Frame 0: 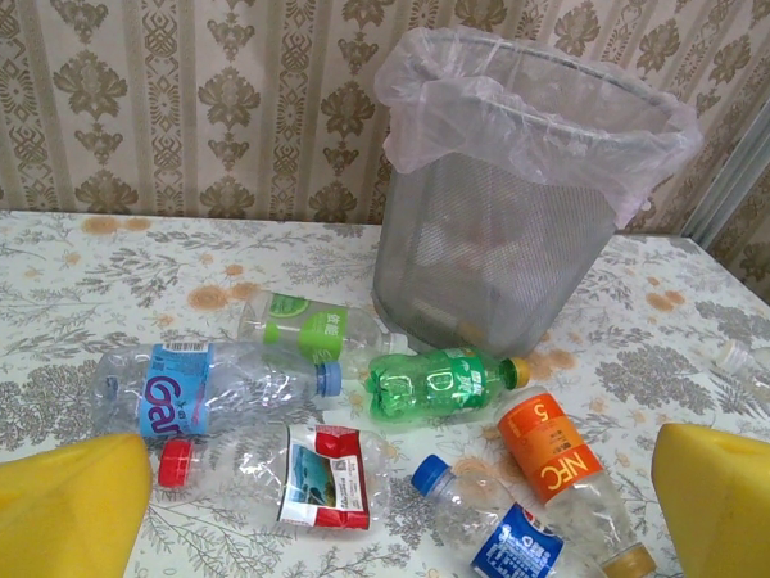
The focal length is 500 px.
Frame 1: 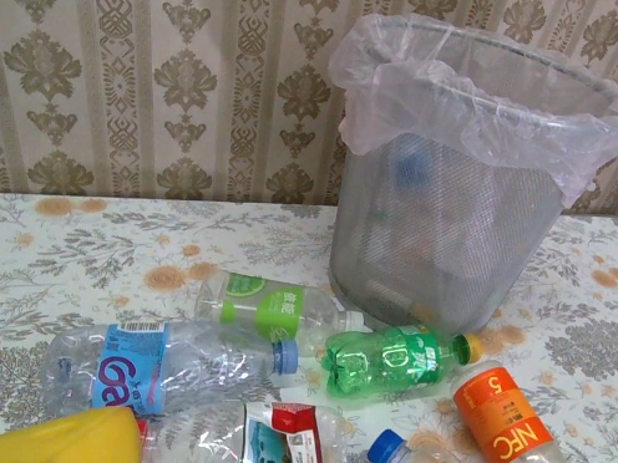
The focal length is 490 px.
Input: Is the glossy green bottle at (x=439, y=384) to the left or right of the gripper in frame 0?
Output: Right.
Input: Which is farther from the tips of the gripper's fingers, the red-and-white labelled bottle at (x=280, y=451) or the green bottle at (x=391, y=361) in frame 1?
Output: The green bottle.
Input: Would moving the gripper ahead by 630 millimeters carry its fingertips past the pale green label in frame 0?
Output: Yes.
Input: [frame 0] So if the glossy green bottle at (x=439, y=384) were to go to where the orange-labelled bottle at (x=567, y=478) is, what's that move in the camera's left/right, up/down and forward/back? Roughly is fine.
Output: 97 millimeters to the right, then 64 millimeters down, then 51 millimeters back.
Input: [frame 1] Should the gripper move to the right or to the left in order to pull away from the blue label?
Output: Right.
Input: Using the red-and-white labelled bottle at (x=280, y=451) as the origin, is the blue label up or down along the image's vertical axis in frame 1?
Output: Up.
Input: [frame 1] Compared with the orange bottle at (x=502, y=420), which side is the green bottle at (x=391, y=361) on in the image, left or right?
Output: Left.
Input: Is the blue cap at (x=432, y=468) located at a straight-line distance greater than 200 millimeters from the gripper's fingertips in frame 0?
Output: Yes.
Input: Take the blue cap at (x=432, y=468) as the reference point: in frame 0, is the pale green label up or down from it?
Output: Up.
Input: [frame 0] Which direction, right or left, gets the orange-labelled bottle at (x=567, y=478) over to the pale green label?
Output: Left.
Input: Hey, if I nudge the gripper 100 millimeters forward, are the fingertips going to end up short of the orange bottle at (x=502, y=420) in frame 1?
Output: Yes.
